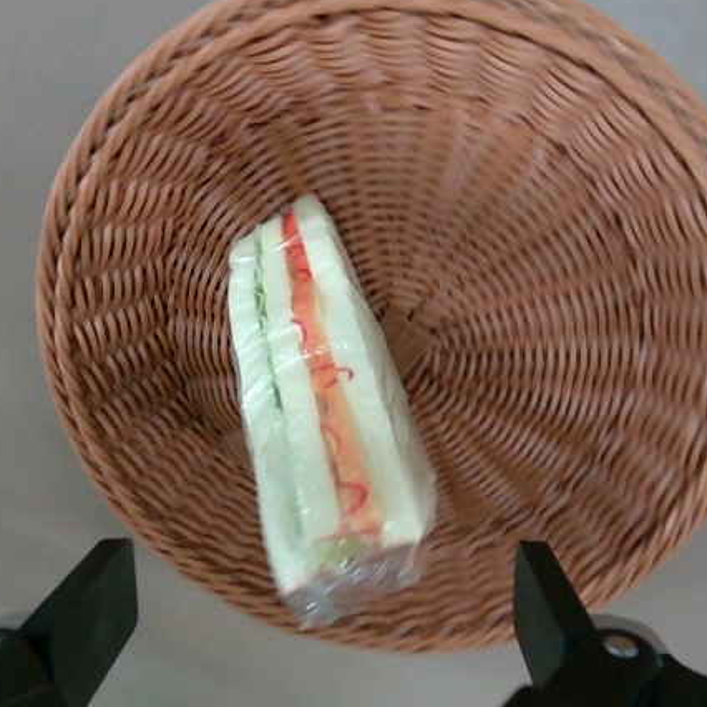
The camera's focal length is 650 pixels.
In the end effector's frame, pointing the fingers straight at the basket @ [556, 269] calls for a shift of 9.0cm right and 6.4cm up.
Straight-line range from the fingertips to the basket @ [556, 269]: 16.7cm.
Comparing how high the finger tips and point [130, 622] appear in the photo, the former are higher.
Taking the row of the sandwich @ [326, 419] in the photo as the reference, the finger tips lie below it.
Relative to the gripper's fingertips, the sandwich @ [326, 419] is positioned 0.5cm left, 1.8cm up and 5.6cm forward.
